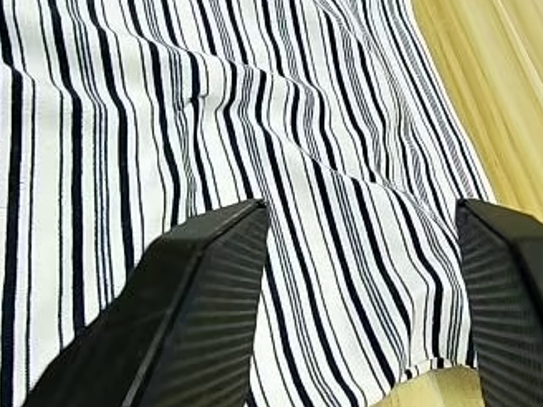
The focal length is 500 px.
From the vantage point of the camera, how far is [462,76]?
343mm

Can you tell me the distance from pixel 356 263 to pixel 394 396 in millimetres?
57

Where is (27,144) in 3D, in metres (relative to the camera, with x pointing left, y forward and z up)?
(0.086, 0.203, 0.022)

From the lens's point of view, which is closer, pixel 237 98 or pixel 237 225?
pixel 237 225

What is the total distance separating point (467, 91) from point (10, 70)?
267 mm

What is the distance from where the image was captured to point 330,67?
0.938 ft

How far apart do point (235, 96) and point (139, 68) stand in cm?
4.3

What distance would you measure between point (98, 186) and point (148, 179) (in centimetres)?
1.7

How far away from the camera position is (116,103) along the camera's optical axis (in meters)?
0.222

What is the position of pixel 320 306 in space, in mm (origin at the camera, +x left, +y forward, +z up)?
(-21, 212, -43)

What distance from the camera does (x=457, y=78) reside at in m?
0.339

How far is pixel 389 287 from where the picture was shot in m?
0.217

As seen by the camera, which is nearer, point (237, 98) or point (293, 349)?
point (293, 349)

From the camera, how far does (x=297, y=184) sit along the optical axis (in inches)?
9.25

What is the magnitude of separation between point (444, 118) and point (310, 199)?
0.420 ft

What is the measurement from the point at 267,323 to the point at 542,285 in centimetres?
14.7

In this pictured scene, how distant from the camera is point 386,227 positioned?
229 millimetres

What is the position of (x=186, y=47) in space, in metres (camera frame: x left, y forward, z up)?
(0.041, 0.258, 0.077)

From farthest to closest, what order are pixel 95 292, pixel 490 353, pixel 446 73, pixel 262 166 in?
pixel 446 73 → pixel 262 166 → pixel 95 292 → pixel 490 353

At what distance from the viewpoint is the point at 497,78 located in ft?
1.184

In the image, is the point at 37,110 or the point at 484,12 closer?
the point at 37,110

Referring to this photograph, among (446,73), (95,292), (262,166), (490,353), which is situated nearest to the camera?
(490,353)

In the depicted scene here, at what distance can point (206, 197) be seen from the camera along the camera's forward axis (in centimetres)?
21.7
